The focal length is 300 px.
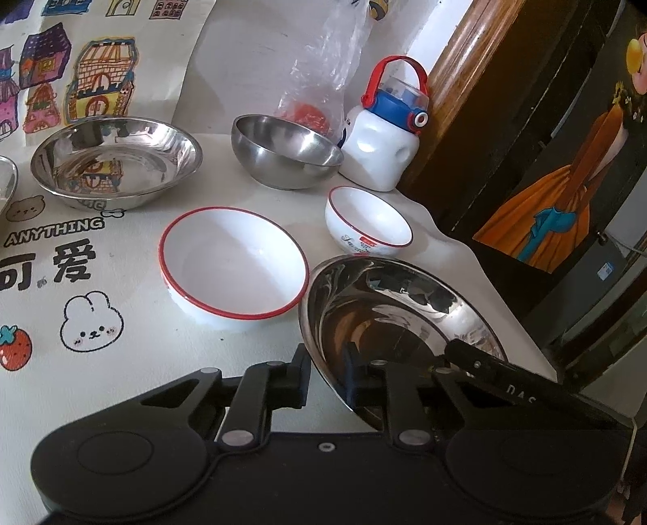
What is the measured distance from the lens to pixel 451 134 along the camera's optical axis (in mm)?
435

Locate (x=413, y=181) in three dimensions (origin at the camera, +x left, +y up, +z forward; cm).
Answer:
(-15.0, 16.5, 48.6)

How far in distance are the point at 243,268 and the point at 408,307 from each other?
0.434ft

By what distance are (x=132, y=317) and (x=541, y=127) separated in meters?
0.799

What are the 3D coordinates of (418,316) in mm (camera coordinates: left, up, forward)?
(-75, -31, 238)

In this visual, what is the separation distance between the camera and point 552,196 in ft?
2.201

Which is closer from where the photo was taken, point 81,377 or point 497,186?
point 81,377

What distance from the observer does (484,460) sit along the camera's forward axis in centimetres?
4.7

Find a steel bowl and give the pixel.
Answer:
(283, 154)

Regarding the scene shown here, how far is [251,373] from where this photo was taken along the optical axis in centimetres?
9.3

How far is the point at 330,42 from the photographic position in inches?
10.99

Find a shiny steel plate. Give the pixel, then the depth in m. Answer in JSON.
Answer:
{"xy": [396, 306], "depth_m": 0.235}

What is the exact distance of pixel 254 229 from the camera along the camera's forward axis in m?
0.199

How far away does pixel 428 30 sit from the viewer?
0.373 meters

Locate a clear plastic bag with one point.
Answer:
[318, 80]

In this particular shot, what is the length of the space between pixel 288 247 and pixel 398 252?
0.113 m

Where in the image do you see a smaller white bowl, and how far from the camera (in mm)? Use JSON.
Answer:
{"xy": [368, 221], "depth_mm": 307}

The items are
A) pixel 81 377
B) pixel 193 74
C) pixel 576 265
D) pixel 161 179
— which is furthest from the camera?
pixel 576 265

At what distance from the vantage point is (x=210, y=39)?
9.92 inches

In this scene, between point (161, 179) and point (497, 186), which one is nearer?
point (161, 179)

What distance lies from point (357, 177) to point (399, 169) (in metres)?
0.062
